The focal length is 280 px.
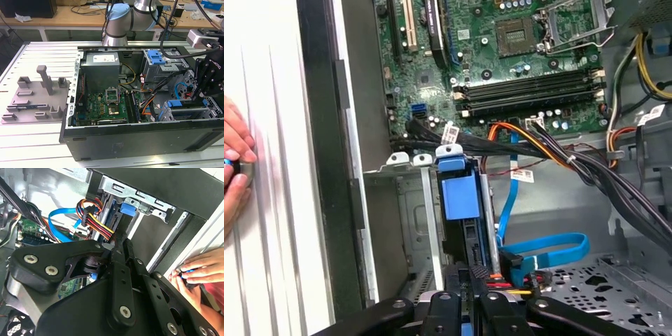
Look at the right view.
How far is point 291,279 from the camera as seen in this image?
359mm

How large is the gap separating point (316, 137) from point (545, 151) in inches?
7.54

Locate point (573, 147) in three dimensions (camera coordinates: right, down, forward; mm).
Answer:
(144, -26, 312)

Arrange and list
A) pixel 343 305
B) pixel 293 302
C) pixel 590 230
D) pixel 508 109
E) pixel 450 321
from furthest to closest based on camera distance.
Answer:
pixel 293 302, pixel 590 230, pixel 508 109, pixel 343 305, pixel 450 321

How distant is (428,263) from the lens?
1.091 feet

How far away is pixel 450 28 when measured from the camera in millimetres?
323

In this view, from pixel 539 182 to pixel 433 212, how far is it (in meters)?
0.187

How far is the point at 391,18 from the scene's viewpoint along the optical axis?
1.048 ft

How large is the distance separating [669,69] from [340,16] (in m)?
0.343

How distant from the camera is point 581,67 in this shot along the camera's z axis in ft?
1.006

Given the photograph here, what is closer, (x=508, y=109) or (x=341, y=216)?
(x=341, y=216)

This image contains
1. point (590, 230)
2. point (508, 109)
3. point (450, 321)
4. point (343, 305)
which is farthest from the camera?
point (590, 230)

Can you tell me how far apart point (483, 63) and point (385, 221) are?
0.674 ft

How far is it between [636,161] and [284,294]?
17.02 inches

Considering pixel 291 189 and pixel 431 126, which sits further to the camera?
pixel 291 189

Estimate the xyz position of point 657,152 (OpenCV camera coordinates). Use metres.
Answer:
(0.177, -0.016, 0.231)

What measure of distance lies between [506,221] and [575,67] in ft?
0.626

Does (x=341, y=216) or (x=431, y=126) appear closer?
(x=341, y=216)

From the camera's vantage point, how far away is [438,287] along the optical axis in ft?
0.593

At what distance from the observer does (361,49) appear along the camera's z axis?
0.265 meters

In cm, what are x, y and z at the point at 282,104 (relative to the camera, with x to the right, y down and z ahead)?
(-21.7, -8.8, 36.5)

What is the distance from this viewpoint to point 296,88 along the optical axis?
14.28 inches

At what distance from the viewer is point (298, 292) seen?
35.8cm
